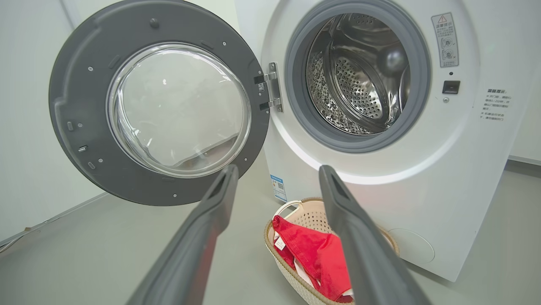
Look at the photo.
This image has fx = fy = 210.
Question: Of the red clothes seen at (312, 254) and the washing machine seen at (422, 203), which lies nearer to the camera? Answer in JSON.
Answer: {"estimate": "washing machine"}

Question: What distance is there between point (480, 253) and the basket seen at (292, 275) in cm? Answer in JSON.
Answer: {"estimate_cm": 50.9}

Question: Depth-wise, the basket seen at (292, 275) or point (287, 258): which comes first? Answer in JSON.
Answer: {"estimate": "basket seen at (292, 275)"}

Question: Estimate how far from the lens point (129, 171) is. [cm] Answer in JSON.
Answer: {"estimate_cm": 41.5}

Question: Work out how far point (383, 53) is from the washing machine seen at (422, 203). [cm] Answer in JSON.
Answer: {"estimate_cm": 30.9}

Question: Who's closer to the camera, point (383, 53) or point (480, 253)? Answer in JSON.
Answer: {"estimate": "point (383, 53)"}

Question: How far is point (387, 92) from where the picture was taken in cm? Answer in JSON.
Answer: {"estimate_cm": 42.9}

